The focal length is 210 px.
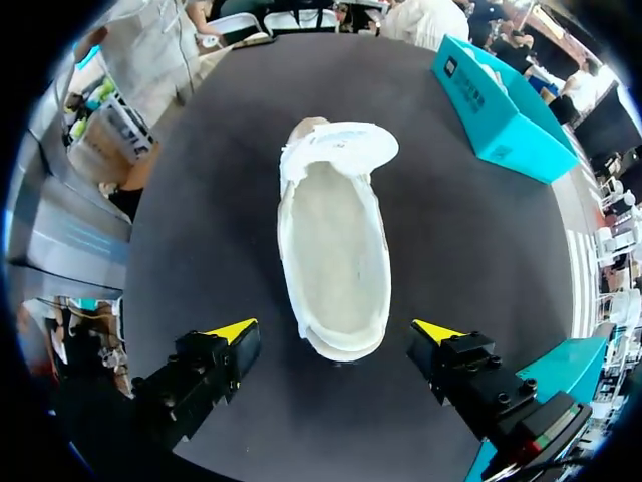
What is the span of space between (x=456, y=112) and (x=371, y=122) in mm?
231

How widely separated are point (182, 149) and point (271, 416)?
1.541 ft

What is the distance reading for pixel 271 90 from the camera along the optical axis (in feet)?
1.108

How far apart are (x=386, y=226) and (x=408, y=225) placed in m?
0.032

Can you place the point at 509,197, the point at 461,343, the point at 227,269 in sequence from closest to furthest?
the point at 461,343
the point at 227,269
the point at 509,197

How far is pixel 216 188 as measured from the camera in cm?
27.5

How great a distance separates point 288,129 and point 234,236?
19.7cm

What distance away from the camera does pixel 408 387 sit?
21.9 centimetres

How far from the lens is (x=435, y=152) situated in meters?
0.310

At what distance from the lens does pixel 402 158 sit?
0.301 meters

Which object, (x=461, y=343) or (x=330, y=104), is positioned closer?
(x=461, y=343)

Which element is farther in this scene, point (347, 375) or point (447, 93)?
point (447, 93)

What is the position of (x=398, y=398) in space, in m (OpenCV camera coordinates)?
(0.083, 0.196, 0.214)

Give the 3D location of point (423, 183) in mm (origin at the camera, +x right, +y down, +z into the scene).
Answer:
(134, -96, 290)

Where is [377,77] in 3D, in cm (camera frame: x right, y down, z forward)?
(9.8, -38.9, 36.4)

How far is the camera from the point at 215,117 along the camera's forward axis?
0.316 meters

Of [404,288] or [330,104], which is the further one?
[330,104]

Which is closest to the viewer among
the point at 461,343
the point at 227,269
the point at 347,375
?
the point at 461,343

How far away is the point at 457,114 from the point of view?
34.8 cm

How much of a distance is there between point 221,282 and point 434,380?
255 mm

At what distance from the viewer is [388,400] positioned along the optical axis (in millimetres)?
214

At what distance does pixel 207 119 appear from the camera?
31.5 centimetres

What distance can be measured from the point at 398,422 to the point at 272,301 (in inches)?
9.43
